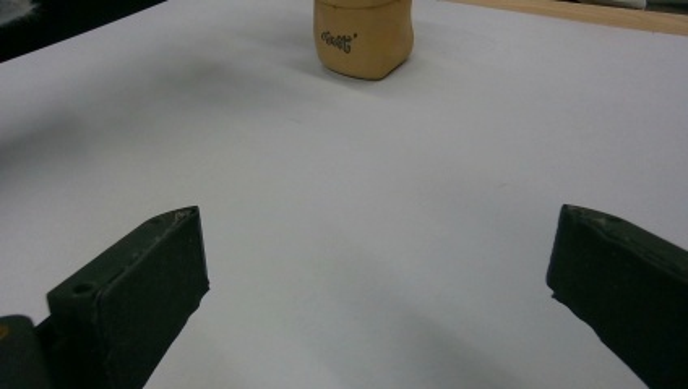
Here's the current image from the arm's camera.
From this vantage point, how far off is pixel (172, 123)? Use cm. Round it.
about 29 centimetres
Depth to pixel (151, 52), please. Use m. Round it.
about 0.41 metres
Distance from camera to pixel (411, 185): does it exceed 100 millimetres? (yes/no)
yes
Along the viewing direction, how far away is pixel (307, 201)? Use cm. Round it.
about 21 centimetres
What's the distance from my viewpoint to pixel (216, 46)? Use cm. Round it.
about 40 centimetres
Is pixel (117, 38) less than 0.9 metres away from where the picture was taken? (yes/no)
yes
